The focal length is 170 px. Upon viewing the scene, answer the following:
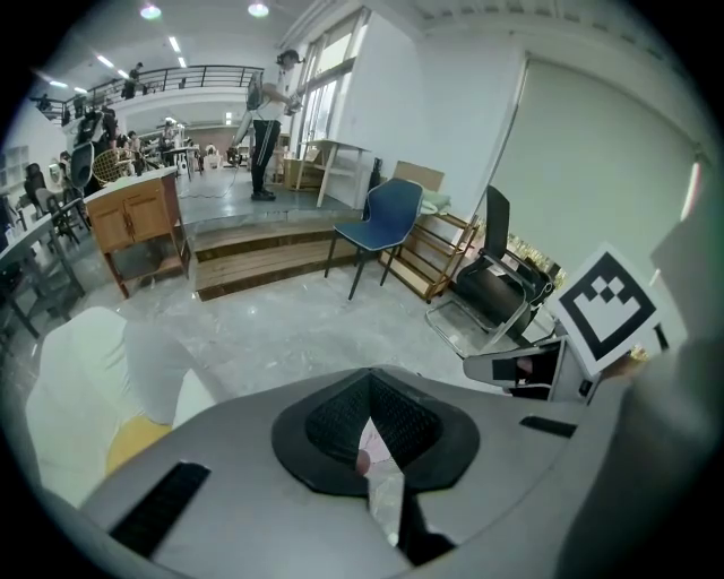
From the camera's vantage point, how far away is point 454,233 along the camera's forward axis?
4.626 ft

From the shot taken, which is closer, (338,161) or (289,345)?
(289,345)

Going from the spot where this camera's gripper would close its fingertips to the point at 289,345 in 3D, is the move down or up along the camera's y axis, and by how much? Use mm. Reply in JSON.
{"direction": "down", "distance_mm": 251}

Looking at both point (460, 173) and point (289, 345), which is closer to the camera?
point (289, 345)

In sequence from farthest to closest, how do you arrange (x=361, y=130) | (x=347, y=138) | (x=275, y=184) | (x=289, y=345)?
1. (x=275, y=184)
2. (x=347, y=138)
3. (x=361, y=130)
4. (x=289, y=345)

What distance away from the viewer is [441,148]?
1.25m

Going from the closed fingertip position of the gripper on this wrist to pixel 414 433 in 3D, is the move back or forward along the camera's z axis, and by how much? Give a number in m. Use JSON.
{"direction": "back", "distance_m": 0.044}

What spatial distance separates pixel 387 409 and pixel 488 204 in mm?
1014

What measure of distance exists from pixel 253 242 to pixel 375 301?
1.04 metres

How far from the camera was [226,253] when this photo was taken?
1.07 meters

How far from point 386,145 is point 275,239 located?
1.64 metres

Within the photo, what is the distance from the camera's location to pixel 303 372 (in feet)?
2.38

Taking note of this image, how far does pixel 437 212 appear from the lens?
3.485 ft

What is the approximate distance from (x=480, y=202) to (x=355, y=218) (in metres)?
1.39

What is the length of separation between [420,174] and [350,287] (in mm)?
1328

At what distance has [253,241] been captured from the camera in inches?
45.93

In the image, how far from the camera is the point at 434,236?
4.626ft

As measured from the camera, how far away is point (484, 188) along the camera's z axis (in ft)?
3.73

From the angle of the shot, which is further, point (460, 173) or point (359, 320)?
point (460, 173)

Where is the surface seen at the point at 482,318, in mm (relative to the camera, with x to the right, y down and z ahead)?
(1039, 279, 1311)

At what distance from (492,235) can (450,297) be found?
804mm

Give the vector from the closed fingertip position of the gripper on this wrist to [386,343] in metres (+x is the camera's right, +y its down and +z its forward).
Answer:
(0.123, 0.280, 0.859)

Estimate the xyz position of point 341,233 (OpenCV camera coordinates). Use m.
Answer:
(-0.146, -0.341, 1.060)

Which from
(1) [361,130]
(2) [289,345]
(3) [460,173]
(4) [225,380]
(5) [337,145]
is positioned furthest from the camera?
(1) [361,130]

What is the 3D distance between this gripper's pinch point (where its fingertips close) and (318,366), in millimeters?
772

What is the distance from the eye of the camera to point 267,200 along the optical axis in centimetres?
167.4

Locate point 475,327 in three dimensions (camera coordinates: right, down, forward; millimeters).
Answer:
(925, 339, 1250)
